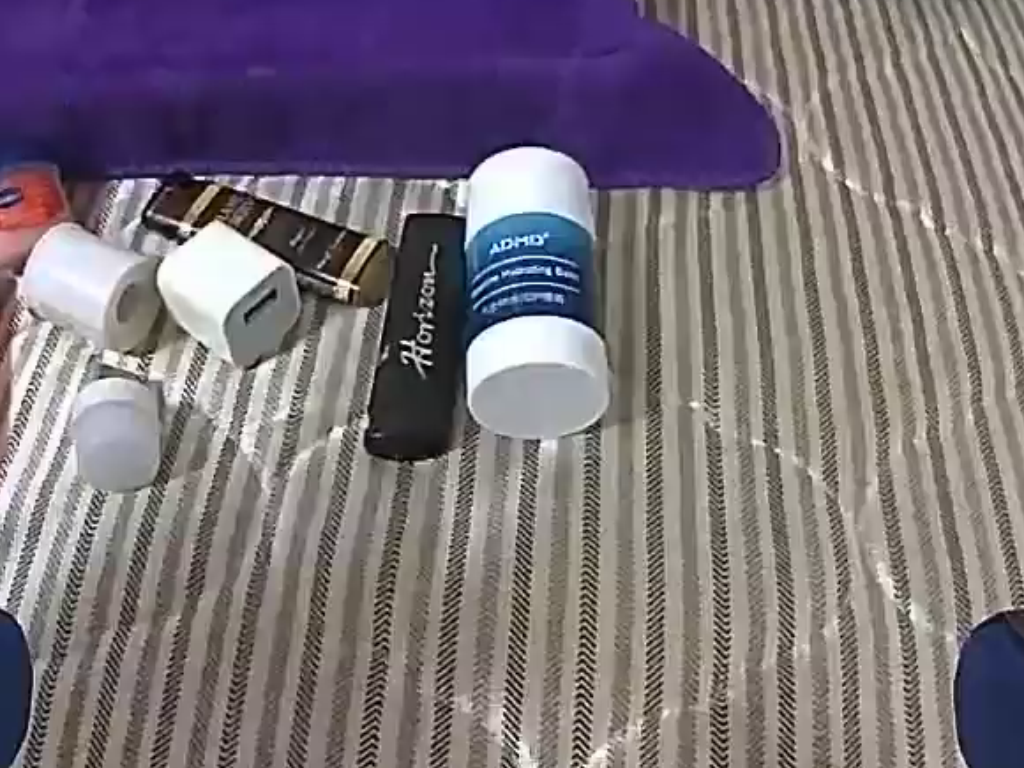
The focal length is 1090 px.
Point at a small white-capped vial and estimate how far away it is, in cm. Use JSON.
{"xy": [120, 429], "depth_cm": 26.4}
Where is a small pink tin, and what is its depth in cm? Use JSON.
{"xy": [11, 205], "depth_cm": 31.0}
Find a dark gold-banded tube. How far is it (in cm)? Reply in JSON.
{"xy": [271, 230], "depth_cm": 32.0}
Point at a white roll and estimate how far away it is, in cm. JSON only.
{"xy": [89, 285], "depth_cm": 28.7}
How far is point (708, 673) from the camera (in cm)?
24.3
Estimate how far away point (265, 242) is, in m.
0.316
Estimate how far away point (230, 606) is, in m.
0.253
